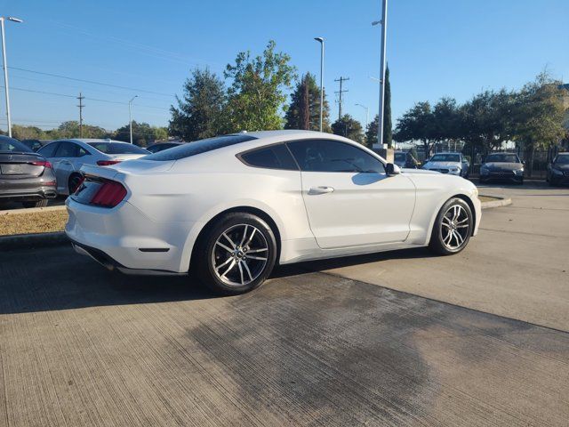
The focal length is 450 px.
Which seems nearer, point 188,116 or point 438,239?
point 438,239

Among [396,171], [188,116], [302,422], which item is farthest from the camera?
[188,116]

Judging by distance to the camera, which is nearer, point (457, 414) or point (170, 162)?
point (457, 414)

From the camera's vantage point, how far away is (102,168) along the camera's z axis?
4.05 m

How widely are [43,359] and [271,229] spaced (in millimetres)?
2109

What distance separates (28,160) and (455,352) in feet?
25.6

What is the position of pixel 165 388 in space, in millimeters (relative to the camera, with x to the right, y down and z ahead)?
(-674, 993, 2533)

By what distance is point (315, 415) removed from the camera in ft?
7.47

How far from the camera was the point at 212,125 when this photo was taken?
31.5 meters

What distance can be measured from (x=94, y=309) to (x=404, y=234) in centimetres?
332

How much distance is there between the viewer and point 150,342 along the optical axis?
3.11 m

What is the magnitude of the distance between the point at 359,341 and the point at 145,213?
1.95m

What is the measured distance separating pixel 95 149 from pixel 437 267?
7472mm

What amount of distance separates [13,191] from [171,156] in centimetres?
501

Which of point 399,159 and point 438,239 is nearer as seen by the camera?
point 438,239

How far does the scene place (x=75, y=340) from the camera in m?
3.14

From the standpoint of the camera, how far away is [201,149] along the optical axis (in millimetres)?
4309

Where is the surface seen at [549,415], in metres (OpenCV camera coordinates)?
(1.35, 1.03, 2.27)

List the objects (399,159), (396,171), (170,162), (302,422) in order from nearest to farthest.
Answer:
(302,422), (170,162), (396,171), (399,159)

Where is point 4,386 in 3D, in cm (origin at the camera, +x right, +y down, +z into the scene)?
(-160, 99, 255)

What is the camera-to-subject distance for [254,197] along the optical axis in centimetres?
402

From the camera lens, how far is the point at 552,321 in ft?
11.4

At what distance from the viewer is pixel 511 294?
4113 mm
